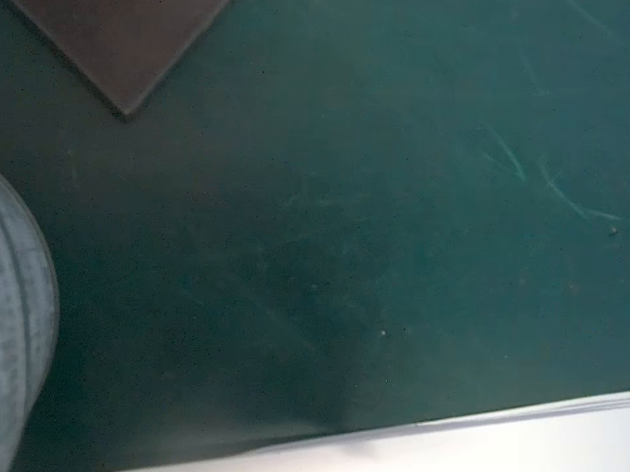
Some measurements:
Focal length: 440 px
The distance between the camera and point 407,411 comes out to 12.6 centimeters.
The depth of point 119,92 is 9.0 centimeters.
From the viewpoint of this photo, point 523,423 is 14.3 centimeters away.
Point 524,37 and point 319,102 differ in depth, and the closer of them is point 319,102.
